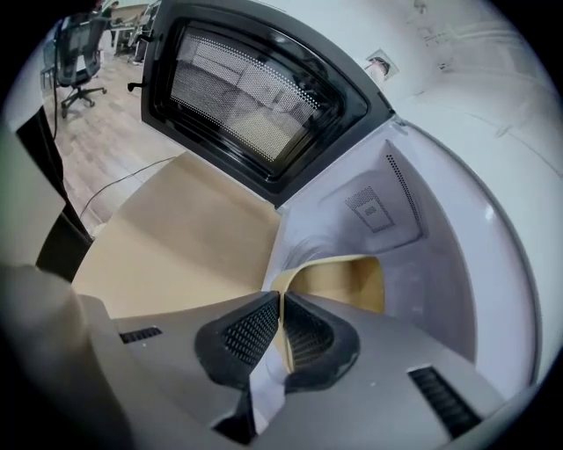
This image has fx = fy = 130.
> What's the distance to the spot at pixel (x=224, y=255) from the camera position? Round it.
18 cm.
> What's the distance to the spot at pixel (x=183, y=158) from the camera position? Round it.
19 cm.
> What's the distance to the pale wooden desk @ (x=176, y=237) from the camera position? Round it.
15 cm.
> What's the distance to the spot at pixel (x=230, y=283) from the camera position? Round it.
17 cm.
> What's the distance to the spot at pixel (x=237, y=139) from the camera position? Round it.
18 cm.
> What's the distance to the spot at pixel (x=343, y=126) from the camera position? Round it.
12 cm.
